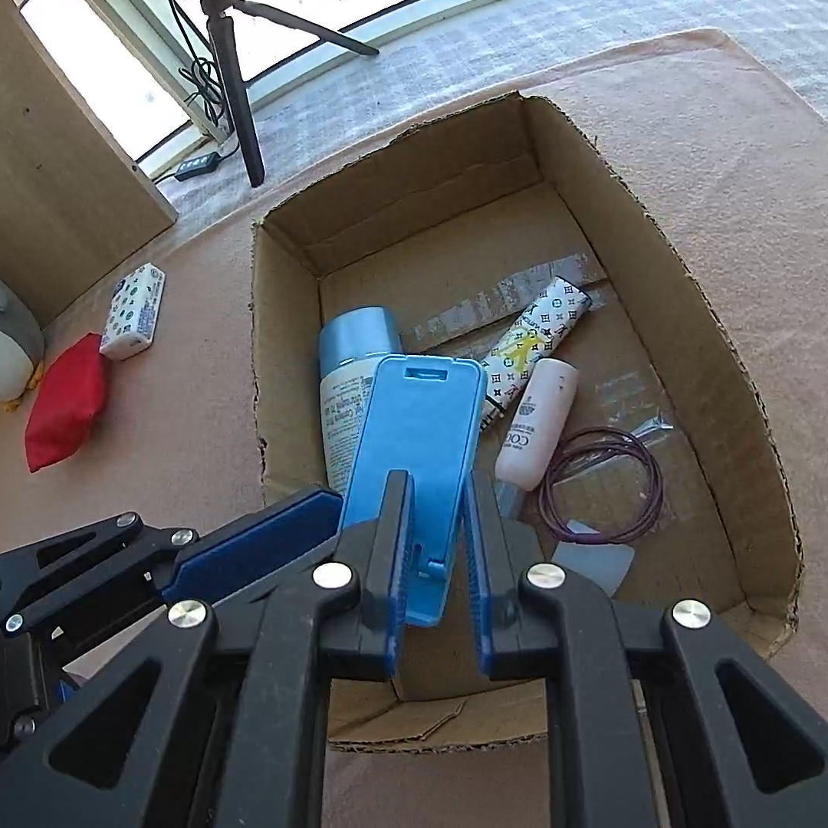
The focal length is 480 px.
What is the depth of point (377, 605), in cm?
7.3
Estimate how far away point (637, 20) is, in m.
0.312
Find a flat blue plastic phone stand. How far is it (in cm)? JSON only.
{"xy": [418, 445], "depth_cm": 12.5}
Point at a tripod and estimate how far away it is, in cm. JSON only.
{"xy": [233, 85], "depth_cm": 31.9}
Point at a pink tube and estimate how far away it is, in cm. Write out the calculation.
Location: (537, 417)
Endpoints: (508, 427), (555, 447)
Apparent span = sqrt((555 - 508)^2 + (447 - 427)^2) = 51 px
Real span: about 2.1 cm
Depth = focal length * real span / apparent span = 480 * 2.1 / 51 = 19.8 cm
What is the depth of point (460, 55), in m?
0.360
